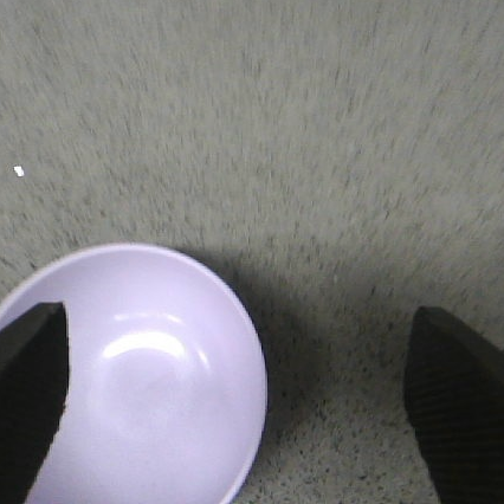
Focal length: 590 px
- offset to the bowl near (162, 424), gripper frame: left 0.037 m, then down 0.133 m, then forward 0.129 m
